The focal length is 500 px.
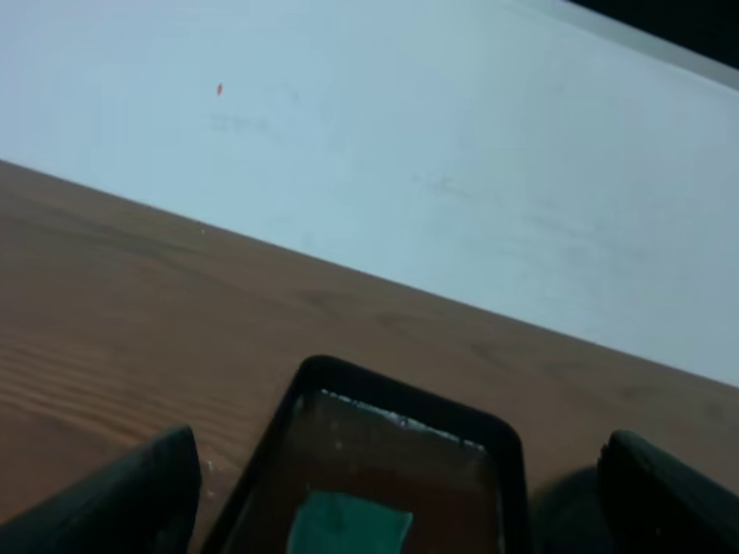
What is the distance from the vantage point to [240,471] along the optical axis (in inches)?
13.48

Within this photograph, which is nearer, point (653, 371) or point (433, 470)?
point (433, 470)

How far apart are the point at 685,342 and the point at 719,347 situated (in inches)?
2.02

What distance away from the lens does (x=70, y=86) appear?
542 mm

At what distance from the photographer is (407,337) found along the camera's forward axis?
545mm

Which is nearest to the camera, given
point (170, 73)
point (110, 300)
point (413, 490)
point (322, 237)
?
point (413, 490)

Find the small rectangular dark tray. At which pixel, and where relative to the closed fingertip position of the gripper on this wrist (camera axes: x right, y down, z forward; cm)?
[413,396], offset (3.1, 6.3, 31.0)

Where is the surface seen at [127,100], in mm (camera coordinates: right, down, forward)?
(-257, -187, 546)

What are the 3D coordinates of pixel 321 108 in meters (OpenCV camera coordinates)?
(-0.051, -0.181, 0.540)

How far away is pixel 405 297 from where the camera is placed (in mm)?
616

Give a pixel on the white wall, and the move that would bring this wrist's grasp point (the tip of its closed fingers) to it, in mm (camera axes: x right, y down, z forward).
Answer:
(368,154), offset (-5, -170, 465)

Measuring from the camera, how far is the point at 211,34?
0.510 m

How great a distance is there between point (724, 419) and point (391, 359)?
17.73 inches

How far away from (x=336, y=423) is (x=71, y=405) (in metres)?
0.183

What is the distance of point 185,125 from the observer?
55.5 cm

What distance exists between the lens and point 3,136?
57.5 cm

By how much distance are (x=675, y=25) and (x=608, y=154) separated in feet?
0.461

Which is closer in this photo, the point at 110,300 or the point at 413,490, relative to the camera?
the point at 413,490

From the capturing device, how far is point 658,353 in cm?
66.5
